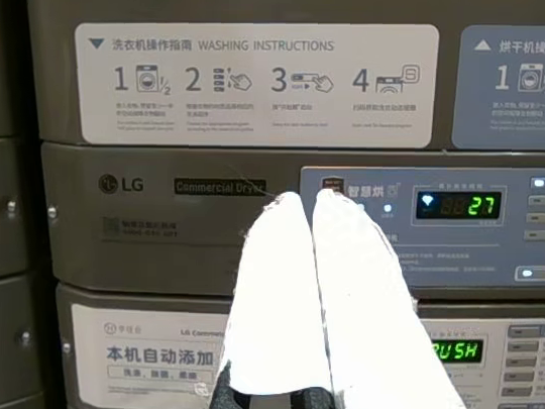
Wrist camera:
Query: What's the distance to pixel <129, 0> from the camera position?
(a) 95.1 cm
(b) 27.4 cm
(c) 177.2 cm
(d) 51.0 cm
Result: (d) 51.0 cm
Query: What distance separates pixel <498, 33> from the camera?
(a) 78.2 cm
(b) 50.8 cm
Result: (b) 50.8 cm
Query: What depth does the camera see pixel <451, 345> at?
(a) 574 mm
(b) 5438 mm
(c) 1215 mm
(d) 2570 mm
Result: (a) 574 mm
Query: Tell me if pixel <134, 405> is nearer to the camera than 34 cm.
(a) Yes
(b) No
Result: (b) No
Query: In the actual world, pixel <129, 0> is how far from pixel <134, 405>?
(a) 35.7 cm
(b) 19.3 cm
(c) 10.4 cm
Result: (a) 35.7 cm
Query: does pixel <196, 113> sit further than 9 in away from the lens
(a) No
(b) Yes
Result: (b) Yes
